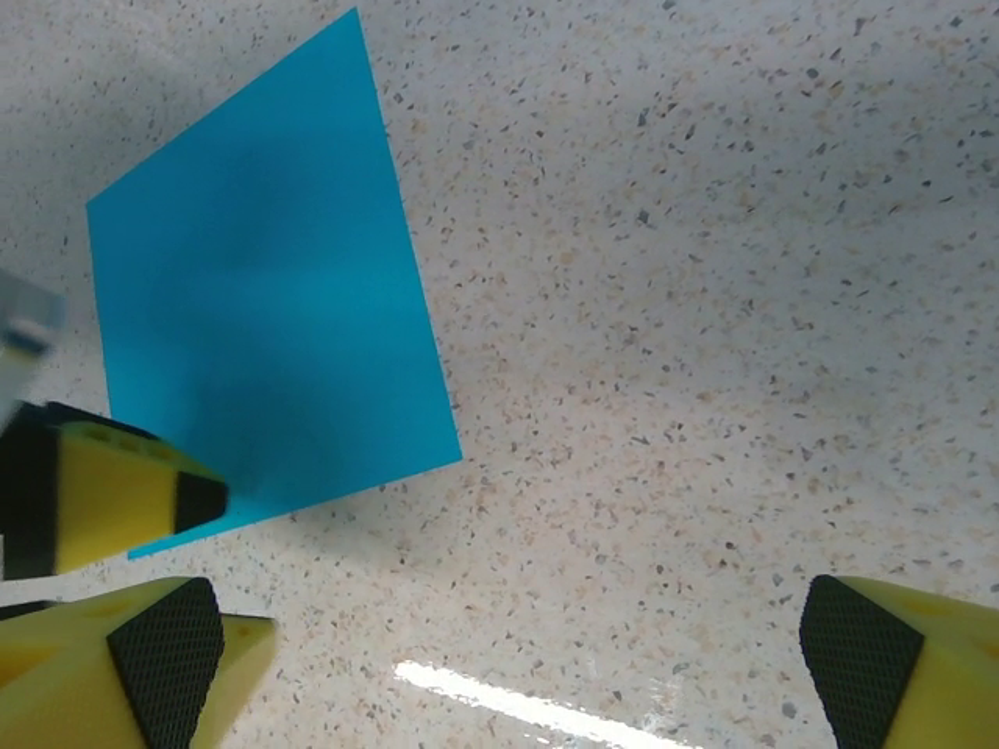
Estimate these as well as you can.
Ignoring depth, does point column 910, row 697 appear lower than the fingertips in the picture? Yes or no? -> Yes
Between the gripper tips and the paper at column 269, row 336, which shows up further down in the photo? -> The gripper tips
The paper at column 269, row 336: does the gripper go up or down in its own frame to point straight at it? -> Down
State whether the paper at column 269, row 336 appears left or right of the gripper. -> Left
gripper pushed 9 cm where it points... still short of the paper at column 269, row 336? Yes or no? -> Yes
